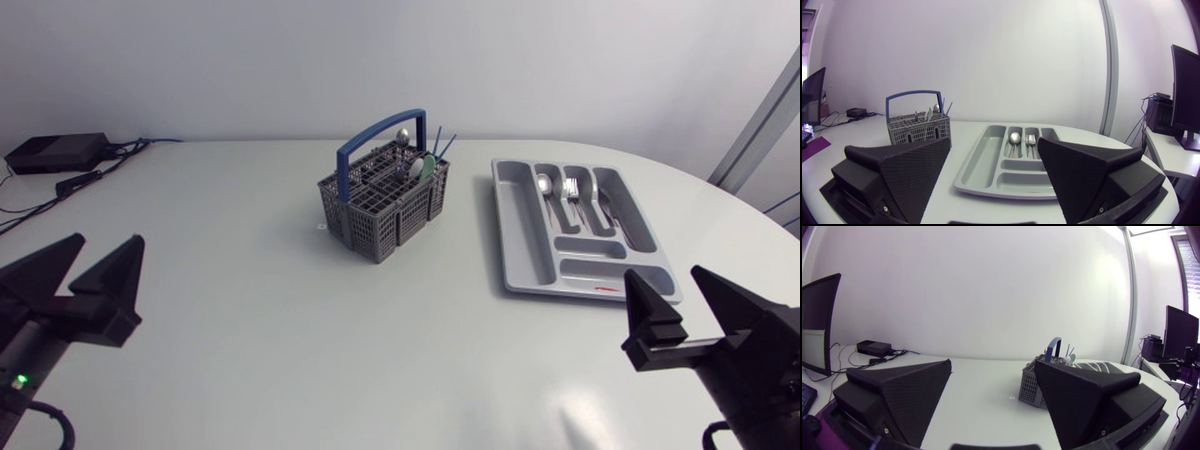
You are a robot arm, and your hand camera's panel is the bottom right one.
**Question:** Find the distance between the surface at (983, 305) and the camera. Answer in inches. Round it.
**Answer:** 30 in

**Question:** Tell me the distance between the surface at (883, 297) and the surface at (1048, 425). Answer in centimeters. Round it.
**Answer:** 105 cm

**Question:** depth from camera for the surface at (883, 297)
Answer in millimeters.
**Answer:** 678 mm

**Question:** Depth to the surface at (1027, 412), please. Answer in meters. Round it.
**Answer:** 0.37 m

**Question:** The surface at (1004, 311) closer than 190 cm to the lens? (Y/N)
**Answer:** Y

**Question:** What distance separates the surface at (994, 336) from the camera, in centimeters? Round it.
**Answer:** 81 cm

